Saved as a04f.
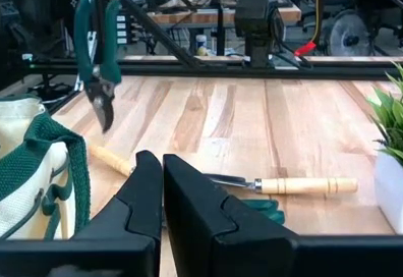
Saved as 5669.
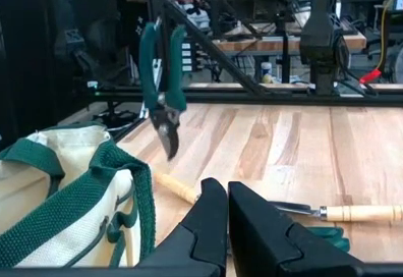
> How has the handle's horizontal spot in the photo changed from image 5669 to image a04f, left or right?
left
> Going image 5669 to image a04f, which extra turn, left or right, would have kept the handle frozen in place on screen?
left
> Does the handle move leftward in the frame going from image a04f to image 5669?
no
